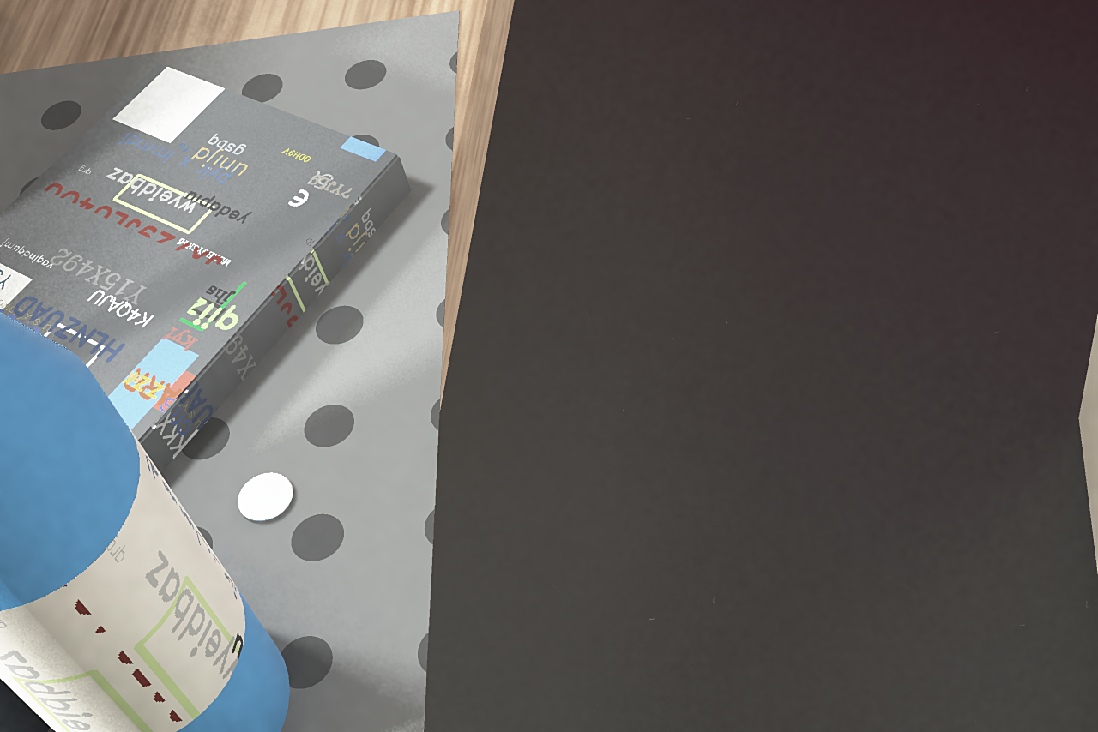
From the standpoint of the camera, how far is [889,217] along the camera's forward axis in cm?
170.4

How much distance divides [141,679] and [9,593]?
0.053m

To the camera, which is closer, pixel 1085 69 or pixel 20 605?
pixel 20 605

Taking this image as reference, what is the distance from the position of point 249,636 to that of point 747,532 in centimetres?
111.8

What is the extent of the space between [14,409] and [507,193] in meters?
1.533

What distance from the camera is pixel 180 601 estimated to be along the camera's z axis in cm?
37.1

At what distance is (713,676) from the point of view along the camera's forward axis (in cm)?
140.6

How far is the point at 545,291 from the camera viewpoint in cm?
172.4

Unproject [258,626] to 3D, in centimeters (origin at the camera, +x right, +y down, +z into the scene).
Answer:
(-8.1, 7.3, 42.6)

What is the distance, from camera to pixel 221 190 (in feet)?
1.794

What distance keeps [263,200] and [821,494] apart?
1049mm

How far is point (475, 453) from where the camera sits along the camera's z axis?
5.262ft

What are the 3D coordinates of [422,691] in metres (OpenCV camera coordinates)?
(-0.036, 0.093, 0.433)

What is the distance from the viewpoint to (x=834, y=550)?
4.801 ft

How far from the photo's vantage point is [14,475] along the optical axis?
0.313 metres

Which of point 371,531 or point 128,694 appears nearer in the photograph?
point 128,694

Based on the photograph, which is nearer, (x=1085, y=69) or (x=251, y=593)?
(x=251, y=593)

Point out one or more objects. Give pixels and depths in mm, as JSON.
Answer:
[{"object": "book", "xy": [187, 244], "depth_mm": 533}]
